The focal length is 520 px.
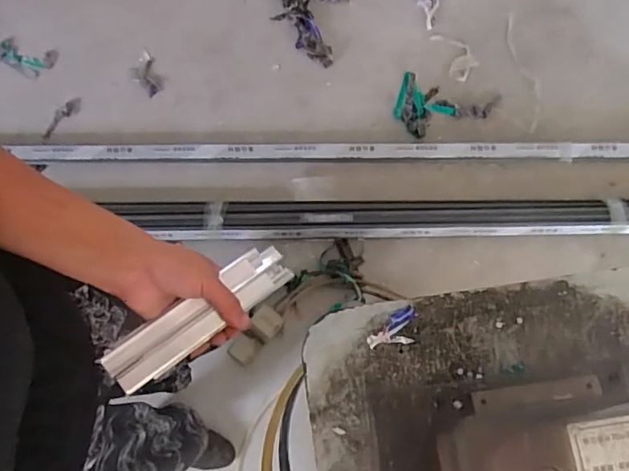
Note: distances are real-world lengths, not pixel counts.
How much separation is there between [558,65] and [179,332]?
4.889ft

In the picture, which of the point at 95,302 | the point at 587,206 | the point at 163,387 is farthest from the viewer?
the point at 587,206

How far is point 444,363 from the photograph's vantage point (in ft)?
1.819

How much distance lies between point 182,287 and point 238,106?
122.0 centimetres

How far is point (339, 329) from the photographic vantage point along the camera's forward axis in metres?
0.563

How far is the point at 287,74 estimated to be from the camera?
1.596 meters

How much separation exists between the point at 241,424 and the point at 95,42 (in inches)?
49.96

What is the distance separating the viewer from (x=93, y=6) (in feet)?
5.584

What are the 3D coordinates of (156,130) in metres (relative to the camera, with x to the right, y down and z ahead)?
(-0.474, -0.317, 1.558)

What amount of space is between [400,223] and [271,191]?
1.228ft

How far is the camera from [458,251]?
1.433 m

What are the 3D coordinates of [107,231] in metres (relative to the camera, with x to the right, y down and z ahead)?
(-0.173, -0.003, 0.433)

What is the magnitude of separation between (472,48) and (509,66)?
12.4cm

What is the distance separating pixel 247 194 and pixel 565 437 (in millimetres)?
1244

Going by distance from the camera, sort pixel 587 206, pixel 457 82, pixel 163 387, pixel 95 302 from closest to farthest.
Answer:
pixel 95 302 → pixel 163 387 → pixel 587 206 → pixel 457 82

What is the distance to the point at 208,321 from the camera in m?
0.491

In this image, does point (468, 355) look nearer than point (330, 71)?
Yes

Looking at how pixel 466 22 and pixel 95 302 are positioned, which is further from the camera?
pixel 466 22

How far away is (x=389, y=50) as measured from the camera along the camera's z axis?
1572 mm

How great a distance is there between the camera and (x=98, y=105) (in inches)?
62.58

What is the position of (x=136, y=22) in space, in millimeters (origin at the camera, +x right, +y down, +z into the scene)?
(-572, -685, 1666)

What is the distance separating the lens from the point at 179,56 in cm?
163.8
